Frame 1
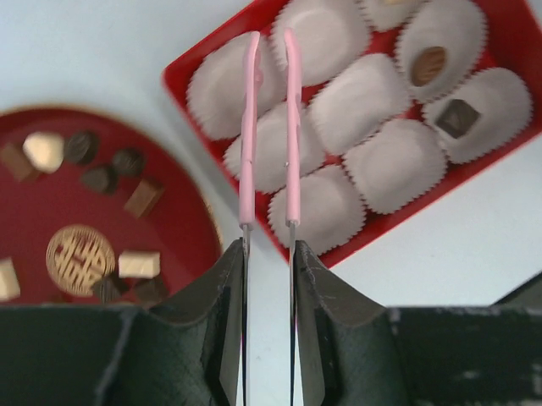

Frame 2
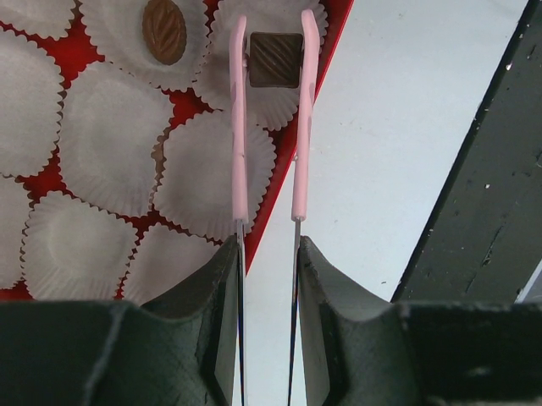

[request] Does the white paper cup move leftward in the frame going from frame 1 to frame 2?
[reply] Yes
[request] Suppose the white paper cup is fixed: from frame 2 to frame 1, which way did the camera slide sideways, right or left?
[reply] Left
